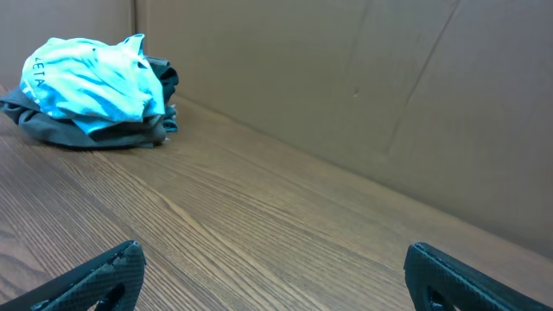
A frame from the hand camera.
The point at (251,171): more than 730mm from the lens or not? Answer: no
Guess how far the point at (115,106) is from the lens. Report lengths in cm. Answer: 45.7cm
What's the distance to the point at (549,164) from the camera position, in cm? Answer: 46.0cm
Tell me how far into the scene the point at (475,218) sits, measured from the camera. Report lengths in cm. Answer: 54.5cm
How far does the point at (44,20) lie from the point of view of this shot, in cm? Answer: 75.8cm
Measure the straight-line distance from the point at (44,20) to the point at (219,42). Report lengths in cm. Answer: 49.0cm
